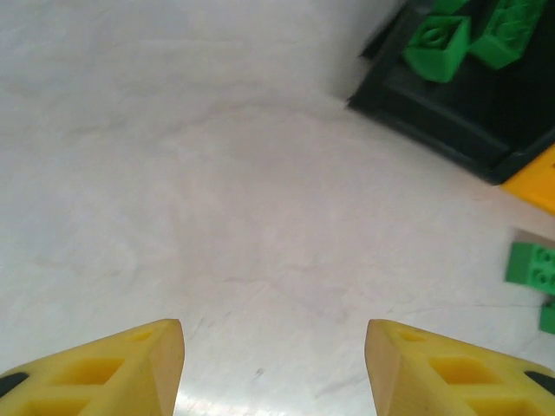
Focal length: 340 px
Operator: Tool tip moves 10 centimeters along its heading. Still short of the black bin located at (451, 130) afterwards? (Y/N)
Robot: Y
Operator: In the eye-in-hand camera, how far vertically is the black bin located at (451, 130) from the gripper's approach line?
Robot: up: 2.4 centimeters
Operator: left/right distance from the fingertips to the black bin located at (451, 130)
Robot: right: 11.2 centimeters
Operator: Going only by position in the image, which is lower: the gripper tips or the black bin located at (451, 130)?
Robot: the gripper tips
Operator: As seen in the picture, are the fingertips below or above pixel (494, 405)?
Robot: above
